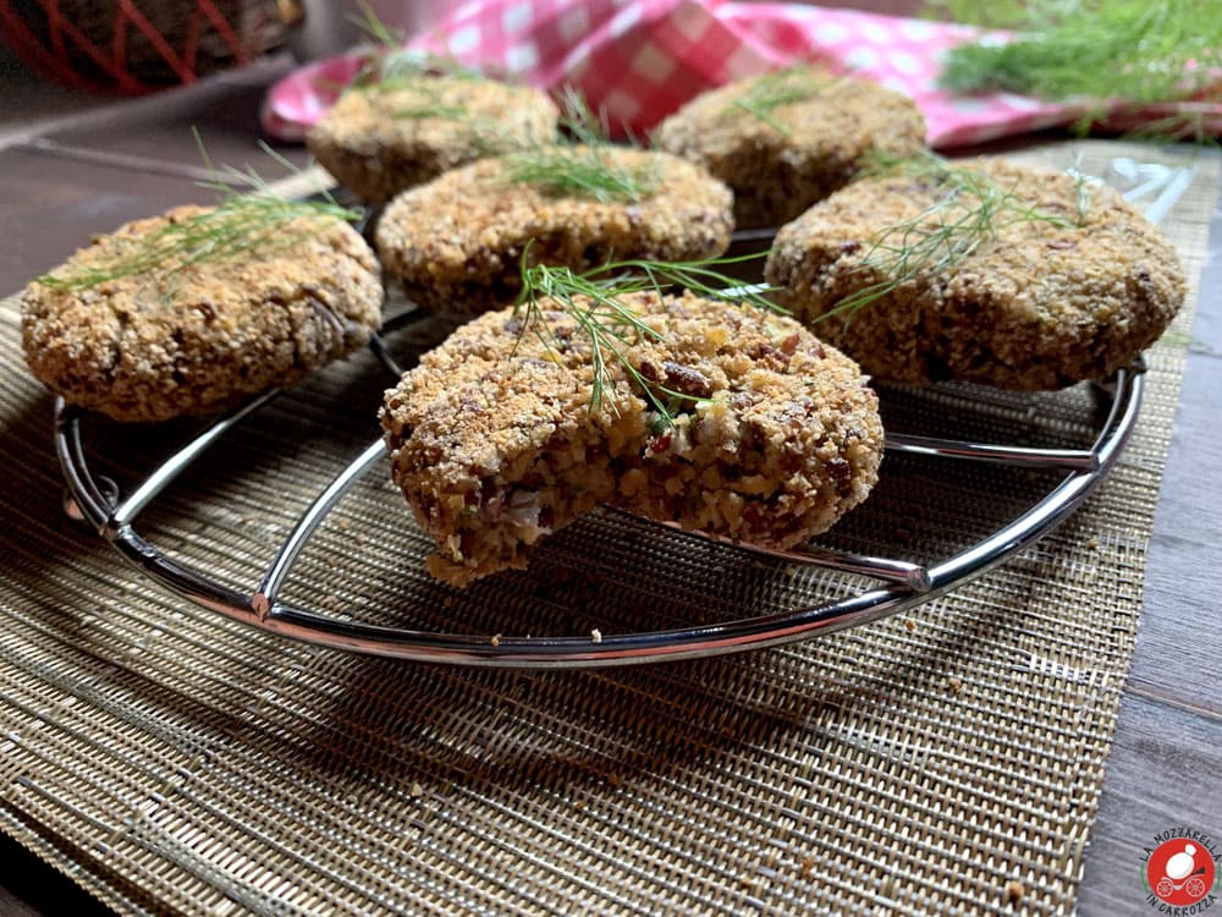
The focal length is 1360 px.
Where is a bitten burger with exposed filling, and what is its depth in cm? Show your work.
Location: (620, 449)
Opposite edges: (389, 445), (876, 416)
Apparent span = √((876 − 389)² + (445 − 416)²) = 488 px
Actual span ≈ 7.6 cm
Depth = focal length × actual span / apparent span = 1360 × 7.6 / 488 = 21.2 cm
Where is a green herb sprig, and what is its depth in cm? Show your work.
Location: (207, 231)
Opposite edges: (48, 287), (324, 192)
Apparent span = √((324 − 48)² + (287 − 192)²) = 292 px
Actual span ≈ 5.8 cm
Depth = focal length × actual span / apparent span = 1360 × 5.8 / 292 = 27.0 cm
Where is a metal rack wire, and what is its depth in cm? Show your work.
Location: (594, 649)
Opposite edges: (72, 512), (1116, 461)
Apparent span = √((1116 − 72)² + (512 − 461)²) = 1045 px
Actual span ≈ 16.1 cm
Depth = focal length × actual span / apparent span = 1360 × 16.1 / 1045 = 21.0 cm
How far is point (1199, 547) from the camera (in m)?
0.23
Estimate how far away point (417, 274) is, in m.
0.28
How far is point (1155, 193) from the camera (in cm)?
34.9
